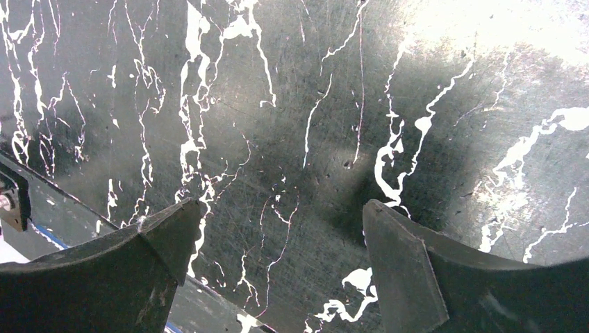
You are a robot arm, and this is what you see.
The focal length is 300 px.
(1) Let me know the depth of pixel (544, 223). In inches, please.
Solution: Looks like 5.2 in.
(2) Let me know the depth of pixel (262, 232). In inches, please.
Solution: Looks like 7.9 in.
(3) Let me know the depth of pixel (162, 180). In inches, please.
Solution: Looks like 8.9 in.
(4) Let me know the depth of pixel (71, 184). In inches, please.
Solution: Looks like 11.1 in.
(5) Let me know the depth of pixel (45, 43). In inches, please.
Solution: Looks like 9.5 in.
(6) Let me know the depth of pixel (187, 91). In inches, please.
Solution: Looks like 7.7 in.
